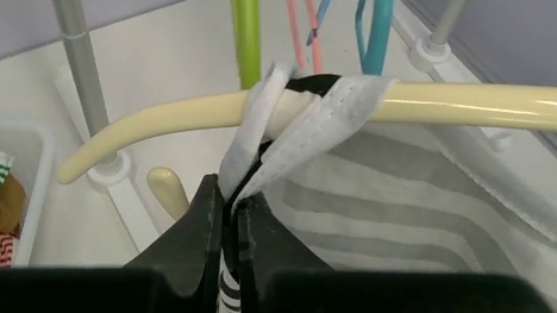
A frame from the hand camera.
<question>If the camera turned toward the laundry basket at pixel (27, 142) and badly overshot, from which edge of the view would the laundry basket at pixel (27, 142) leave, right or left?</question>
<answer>right</answer>
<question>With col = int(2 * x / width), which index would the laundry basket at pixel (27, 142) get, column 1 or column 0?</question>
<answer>column 0</answer>
